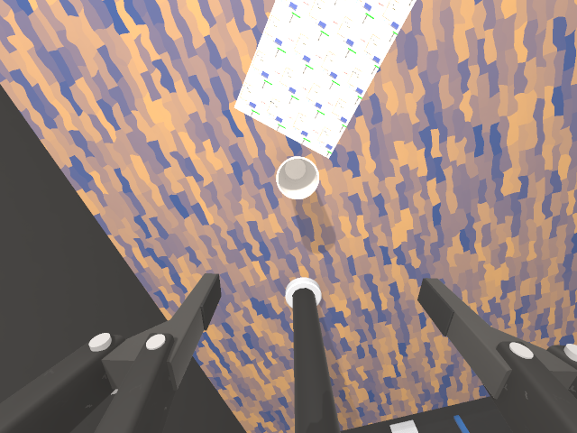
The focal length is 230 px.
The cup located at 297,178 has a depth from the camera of 48.2 cm.
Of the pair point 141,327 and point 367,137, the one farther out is point 141,327.
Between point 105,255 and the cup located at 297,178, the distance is 50.9 cm.
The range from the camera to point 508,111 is 44.4 cm.
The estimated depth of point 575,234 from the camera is 53.6 cm.
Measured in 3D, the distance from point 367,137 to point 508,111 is 27.2 cm.
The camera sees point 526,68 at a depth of 42.0 cm.
